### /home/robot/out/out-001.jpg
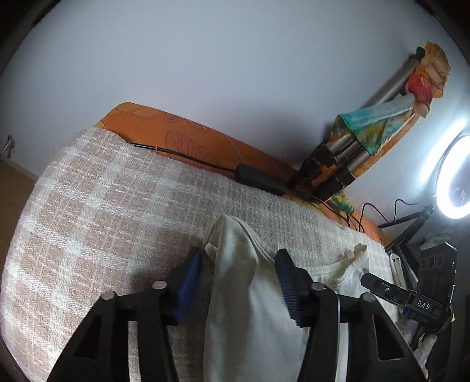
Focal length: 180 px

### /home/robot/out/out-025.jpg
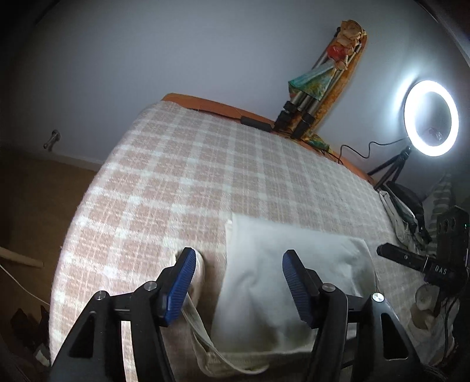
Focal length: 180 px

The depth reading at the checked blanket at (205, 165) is 23.1 cm.
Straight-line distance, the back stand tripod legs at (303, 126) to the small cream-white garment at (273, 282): 34.3 cm.
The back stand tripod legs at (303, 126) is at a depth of 36.4 cm.
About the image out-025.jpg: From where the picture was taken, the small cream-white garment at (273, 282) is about 16.0 cm away.
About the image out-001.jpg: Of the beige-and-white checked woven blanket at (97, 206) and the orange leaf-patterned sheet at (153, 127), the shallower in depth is the beige-and-white checked woven blanket.
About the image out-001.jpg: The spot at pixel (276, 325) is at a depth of 10.1 cm.
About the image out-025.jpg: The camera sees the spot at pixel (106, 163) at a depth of 17.4 cm.
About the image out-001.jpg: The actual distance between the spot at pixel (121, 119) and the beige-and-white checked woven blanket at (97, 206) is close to 12.0 cm.
